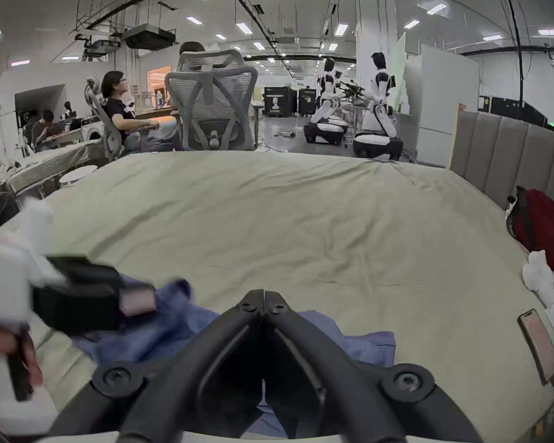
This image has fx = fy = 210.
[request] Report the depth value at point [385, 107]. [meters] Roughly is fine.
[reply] 2.32 m
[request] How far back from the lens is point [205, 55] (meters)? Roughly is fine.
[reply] 0.77 m
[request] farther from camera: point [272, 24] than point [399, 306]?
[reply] yes
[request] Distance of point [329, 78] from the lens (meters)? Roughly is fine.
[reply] 2.86 m
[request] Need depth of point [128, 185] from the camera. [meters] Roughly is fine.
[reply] 0.65 m
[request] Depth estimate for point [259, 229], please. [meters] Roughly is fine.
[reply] 0.44 m
